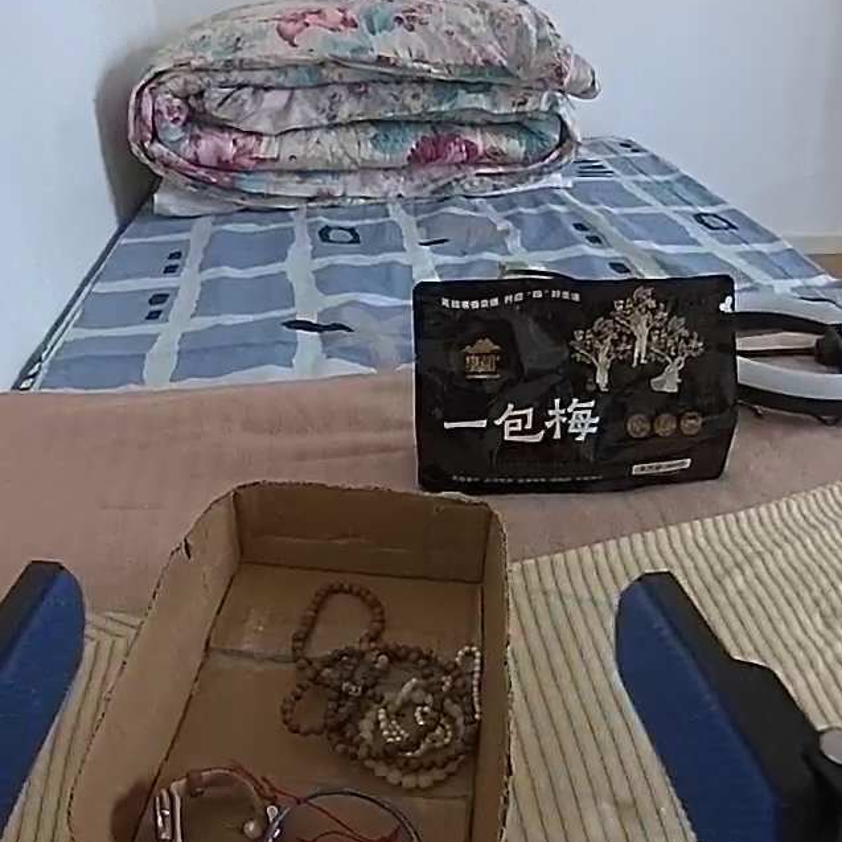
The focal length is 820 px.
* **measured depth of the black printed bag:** 56 cm
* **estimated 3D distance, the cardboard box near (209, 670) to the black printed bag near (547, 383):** 30 cm
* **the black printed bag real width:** 15 cm
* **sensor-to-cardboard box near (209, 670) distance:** 43 cm
